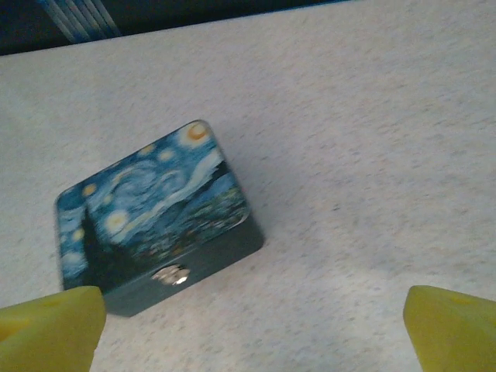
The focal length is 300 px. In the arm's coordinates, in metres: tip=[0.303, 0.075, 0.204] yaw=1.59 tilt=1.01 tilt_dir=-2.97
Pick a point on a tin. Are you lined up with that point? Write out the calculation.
Tin: pixel (155, 225)
Spot straight below the gripper: (308, 343)
Error right in the image ≈ -0.114 m
Error up in the image ≈ 0.089 m
Image right, in the arm's axes = (cos(yaw), sin(yaw)) = (cos(1.59), sin(1.59)) = (-0.019, 1.000)
Image up, in the arm's axes = (-sin(yaw), cos(yaw)) = (-1.000, -0.019)
Move = error right × image right + error up × image up = -0.114 × (-0.019, 1.000) + 0.089 × (-1.000, -0.019) = (-0.087, -0.116) m
Target = tip + move = (0.303, 0.075) + (-0.087, -0.116) = (0.216, -0.041) m
Length of the move = √((-0.087)² + (-0.116)²) = 0.145 m
Lined up (within 0.02 m)? 0.145 ≥ 0.02, so no
